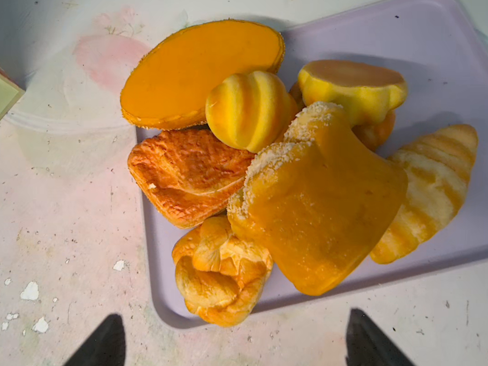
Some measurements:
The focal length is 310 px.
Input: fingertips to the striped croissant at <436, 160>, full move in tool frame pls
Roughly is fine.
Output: 18 cm right / 4 cm down / 17 cm forward
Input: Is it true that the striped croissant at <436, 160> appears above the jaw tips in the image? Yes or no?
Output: yes
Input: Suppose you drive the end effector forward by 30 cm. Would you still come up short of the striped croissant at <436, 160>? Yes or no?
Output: no
